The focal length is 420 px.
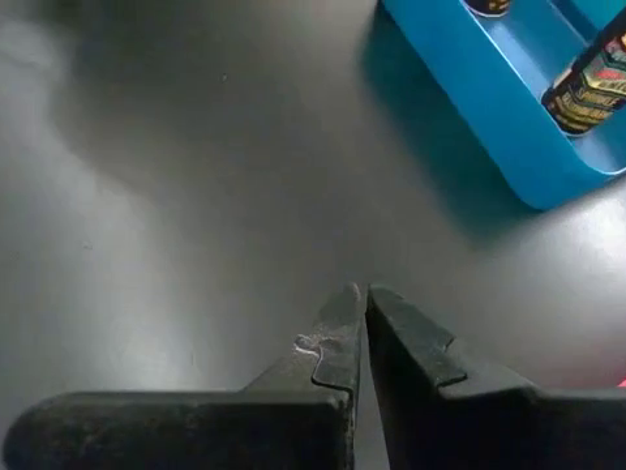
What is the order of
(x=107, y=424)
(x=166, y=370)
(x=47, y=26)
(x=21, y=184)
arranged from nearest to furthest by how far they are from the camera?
(x=107, y=424) → (x=166, y=370) → (x=21, y=184) → (x=47, y=26)

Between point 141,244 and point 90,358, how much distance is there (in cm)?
6.6

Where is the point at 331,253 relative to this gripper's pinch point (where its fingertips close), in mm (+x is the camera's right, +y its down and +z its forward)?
(-3, -7, 158)

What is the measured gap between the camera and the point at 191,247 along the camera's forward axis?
257 millimetres

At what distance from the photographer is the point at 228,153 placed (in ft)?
0.937

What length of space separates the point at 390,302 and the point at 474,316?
194 millimetres

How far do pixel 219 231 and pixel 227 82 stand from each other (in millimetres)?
117

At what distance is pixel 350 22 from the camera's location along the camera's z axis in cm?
35.1

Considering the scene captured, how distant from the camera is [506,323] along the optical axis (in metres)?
0.264

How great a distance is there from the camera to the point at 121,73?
0.985 ft

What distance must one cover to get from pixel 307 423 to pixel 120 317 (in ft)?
0.748

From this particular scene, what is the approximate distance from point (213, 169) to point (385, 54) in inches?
6.79

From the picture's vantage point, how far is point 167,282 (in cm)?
24.7

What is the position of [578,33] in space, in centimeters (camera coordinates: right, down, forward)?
(24.8, -18.8, 38.3)

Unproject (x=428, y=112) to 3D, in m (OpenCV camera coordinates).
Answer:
(0.089, -0.094, 0.323)

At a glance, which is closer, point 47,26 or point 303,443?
point 303,443

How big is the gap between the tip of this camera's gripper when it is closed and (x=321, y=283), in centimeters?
15.1

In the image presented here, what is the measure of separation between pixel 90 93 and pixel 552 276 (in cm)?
33.5

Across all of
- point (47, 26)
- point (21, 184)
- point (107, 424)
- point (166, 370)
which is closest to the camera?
point (107, 424)

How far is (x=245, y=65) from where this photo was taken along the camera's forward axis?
317 millimetres

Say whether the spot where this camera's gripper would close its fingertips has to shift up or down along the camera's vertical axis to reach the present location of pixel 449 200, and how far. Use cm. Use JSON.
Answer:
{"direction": "up", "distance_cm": 4.2}

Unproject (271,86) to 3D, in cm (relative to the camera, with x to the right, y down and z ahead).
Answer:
(-3.0, -10.8, 31.3)

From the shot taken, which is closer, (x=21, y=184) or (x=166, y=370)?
(x=166, y=370)

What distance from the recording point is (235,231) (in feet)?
0.868

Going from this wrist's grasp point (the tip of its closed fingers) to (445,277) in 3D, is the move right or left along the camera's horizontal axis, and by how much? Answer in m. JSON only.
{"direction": "right", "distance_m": 0.070}

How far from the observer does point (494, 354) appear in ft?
0.836

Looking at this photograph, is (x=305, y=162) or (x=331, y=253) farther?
(x=305, y=162)
